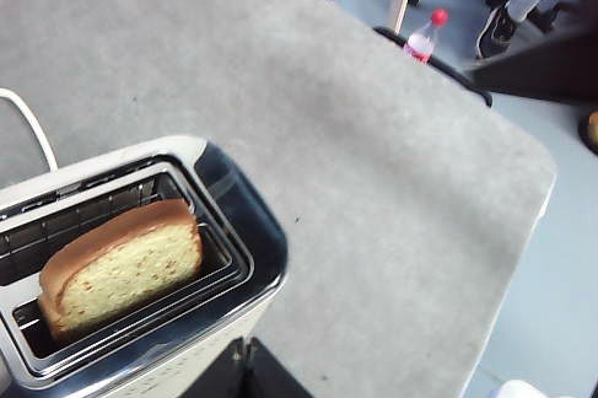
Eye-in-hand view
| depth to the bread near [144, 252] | 356 millimetres |
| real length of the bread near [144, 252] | 109 millimetres |
